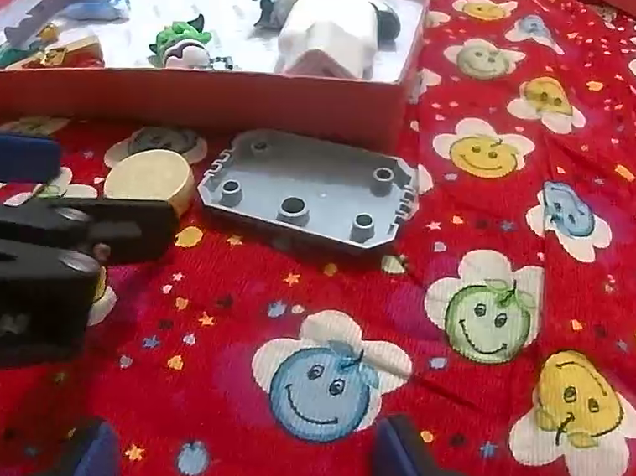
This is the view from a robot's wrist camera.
Operator: So how long's the plate near (x=307, y=199)?
Options: 10.5 centimetres | 7.0 centimetres
Robot: 7.0 centimetres
Operator: distance from the disc near (x=149, y=178) to the tray near (x=164, y=99)?
Options: 1.8 centimetres | 6.1 centimetres | 2.7 centimetres | 4.1 centimetres
Robot: 4.1 centimetres
Operator: I want to know how far the tray near (x=164, y=99) is from the camera.
Options: 18.9 centimetres | 50.6 centimetres | 82.9 centimetres | 30.9 centimetres
Robot: 18.9 centimetres
